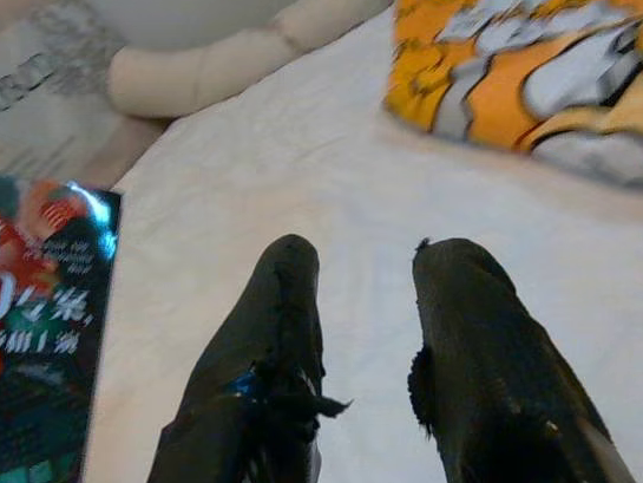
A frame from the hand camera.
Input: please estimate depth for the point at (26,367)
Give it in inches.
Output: 9.5 inches
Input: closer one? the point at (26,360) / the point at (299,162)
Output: the point at (26,360)
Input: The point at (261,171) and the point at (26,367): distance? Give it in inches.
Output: 20.9 inches
